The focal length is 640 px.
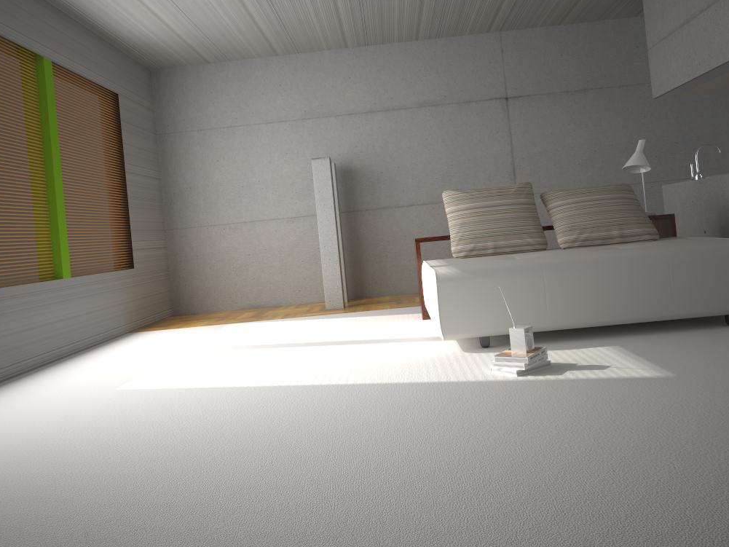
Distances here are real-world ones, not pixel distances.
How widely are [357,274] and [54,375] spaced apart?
406 centimetres

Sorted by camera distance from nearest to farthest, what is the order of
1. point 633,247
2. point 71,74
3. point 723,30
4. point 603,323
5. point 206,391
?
point 206,391 → point 603,323 → point 633,247 → point 723,30 → point 71,74

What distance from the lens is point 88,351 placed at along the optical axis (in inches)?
227

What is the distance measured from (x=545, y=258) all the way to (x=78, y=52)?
484 centimetres

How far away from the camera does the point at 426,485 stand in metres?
2.07

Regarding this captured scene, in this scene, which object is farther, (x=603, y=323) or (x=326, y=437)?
(x=603, y=323)

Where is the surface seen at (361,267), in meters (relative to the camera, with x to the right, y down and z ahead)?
(-0.04, -0.08, 8.08)

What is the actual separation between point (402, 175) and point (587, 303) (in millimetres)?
4291

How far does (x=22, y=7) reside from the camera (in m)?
5.18

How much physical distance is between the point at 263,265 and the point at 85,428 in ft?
16.5

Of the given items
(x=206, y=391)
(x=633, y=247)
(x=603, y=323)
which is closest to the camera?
(x=206, y=391)

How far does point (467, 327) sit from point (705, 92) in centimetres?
469

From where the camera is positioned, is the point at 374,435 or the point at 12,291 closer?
the point at 374,435

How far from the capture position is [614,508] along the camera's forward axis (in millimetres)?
1794

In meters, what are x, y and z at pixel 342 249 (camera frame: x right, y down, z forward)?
(-0.26, -0.29, 7.73)

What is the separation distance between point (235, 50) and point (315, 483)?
21.3 ft

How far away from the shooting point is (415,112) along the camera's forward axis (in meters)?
7.92

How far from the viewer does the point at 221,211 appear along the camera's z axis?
8.11m

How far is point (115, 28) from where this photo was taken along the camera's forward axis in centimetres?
642

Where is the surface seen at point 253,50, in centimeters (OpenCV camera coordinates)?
(-135, -270, 763)

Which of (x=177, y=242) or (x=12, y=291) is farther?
(x=177, y=242)

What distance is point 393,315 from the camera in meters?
6.16

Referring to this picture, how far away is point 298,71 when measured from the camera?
26.1 feet
